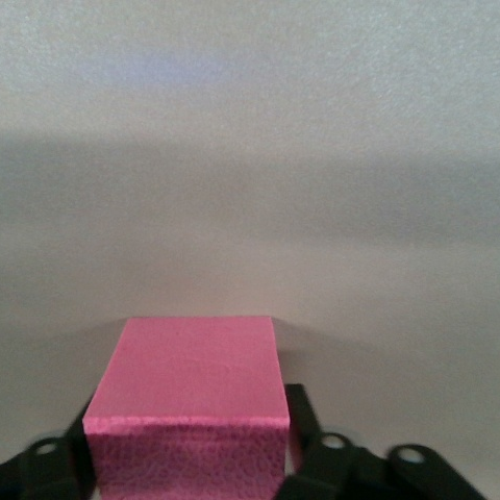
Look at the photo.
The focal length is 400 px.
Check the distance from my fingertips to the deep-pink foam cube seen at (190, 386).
It measures 42 mm.
